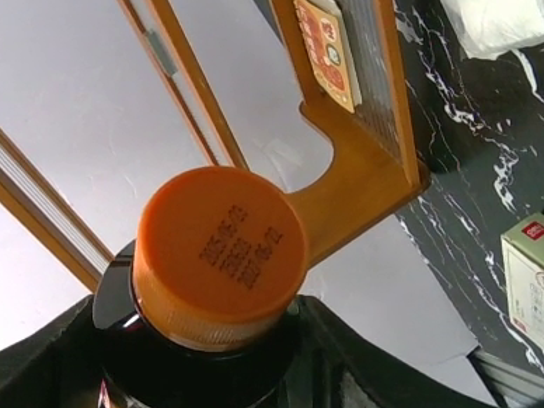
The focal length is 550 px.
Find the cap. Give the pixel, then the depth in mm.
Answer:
(216, 254), 98 mm

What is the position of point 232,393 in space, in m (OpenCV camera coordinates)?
(-0.008, 0.039, 0.110)

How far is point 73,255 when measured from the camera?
0.362m

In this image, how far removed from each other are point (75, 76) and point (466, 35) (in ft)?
1.597

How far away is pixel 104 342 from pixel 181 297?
3.3cm

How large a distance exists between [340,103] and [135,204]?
0.903 feet

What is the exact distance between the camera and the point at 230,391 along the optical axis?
11.0cm

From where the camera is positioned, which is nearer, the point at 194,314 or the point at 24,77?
the point at 194,314

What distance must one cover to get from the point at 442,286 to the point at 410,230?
0.081m

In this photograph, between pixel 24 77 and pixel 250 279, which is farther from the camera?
pixel 24 77

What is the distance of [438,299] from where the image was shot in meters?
0.696

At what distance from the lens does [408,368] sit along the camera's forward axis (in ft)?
0.306

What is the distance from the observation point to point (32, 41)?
0.658 m

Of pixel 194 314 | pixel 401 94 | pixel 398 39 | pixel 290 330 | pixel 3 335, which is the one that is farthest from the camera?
pixel 3 335

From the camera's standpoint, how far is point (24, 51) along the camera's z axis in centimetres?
65.7

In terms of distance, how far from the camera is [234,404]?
0.110 metres

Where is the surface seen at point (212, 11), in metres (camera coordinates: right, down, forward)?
(-0.074, -0.232, 0.682)

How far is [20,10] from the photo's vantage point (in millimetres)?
658
